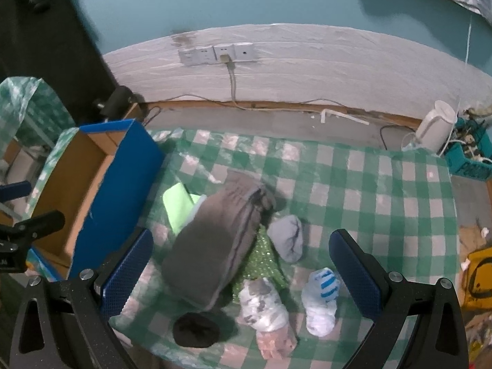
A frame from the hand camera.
To slide the blue-edged cardboard box @ x=87, y=188 away from the centre of the photo, which side of it should I push, right or left?
right
Which border of the image, right or left, is farther from the blue-edged cardboard box @ x=87, y=188?
right
